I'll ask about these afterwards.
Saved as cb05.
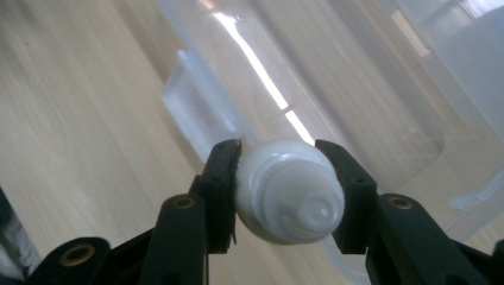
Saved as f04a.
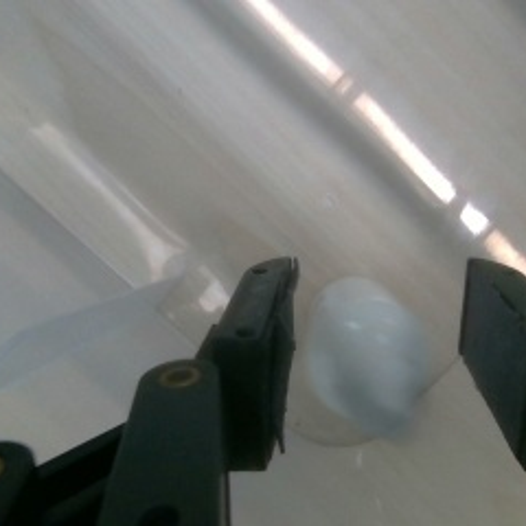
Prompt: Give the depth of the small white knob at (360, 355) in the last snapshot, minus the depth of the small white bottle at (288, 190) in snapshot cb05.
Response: 99 mm

